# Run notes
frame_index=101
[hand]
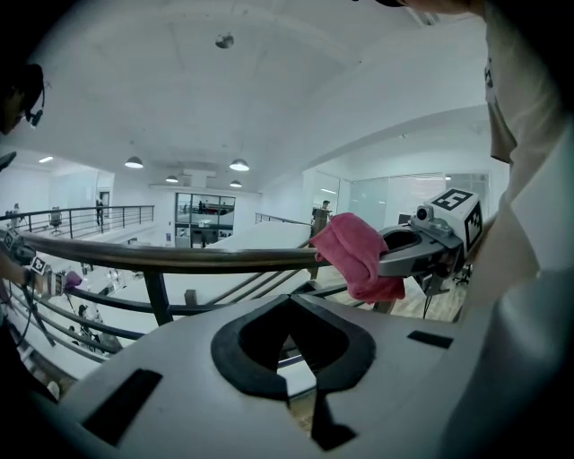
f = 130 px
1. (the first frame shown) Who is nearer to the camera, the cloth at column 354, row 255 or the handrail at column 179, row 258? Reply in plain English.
Pretty sure it's the cloth.
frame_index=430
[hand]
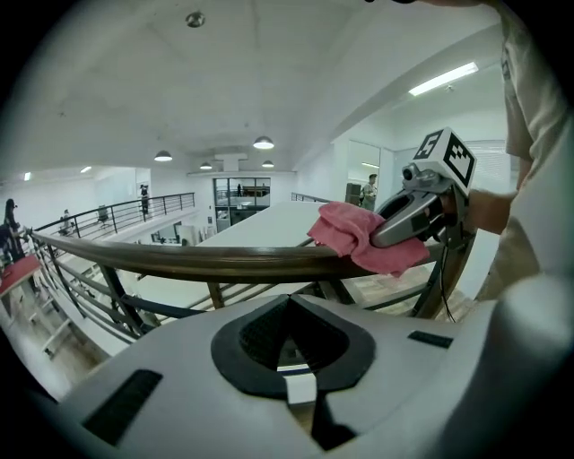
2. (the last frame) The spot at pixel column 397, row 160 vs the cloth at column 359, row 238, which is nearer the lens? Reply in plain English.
It looks like the cloth at column 359, row 238 is nearer.
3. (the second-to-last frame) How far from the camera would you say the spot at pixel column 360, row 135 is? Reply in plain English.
4.6ft or so.
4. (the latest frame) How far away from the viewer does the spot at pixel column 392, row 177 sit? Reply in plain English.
It's 9.4ft away.
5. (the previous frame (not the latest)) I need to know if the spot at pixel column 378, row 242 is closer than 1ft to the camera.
yes
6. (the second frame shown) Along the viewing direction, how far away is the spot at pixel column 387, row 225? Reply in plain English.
Approximately 0.5ft.
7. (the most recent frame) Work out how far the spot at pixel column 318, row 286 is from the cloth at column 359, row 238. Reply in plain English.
approx 6.7ft
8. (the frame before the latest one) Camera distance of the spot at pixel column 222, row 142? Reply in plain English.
Maybe 13.4ft.
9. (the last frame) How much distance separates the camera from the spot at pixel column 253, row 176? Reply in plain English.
Roughly 24.0ft from the viewpoint.
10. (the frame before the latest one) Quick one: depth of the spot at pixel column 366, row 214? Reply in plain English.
11.4ft.
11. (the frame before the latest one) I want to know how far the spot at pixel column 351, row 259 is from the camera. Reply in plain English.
Somewhere near 0.4ft.
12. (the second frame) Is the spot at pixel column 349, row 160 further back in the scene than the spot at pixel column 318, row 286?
yes
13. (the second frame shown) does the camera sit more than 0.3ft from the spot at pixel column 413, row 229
yes
